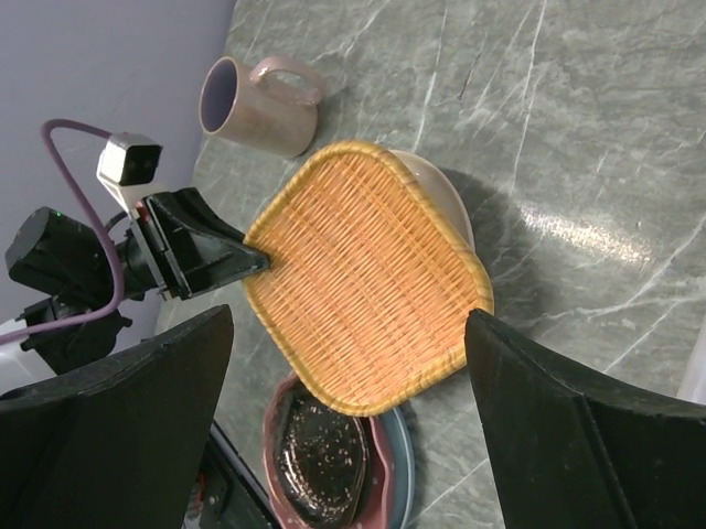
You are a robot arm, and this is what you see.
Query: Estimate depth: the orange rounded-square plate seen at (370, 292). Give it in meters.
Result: 0.359
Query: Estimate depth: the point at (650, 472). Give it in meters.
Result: 0.054
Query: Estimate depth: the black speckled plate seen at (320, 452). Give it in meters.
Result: 0.446
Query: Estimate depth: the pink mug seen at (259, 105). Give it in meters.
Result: 0.473
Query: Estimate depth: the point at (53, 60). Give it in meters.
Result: 0.620
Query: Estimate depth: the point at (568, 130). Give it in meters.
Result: 0.330
